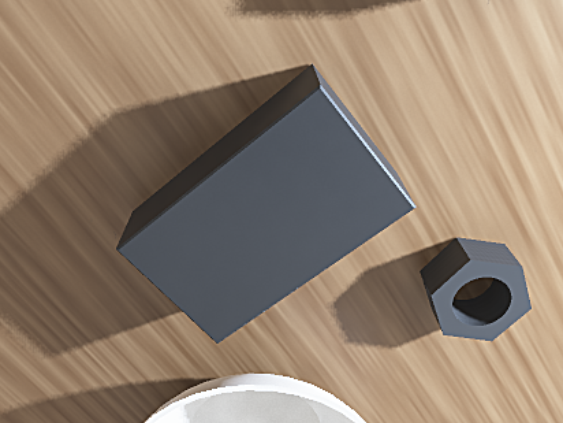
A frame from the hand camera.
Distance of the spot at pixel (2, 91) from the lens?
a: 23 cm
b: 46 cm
a
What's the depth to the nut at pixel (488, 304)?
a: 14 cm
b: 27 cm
b
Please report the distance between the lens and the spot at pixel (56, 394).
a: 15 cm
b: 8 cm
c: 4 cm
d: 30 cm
d
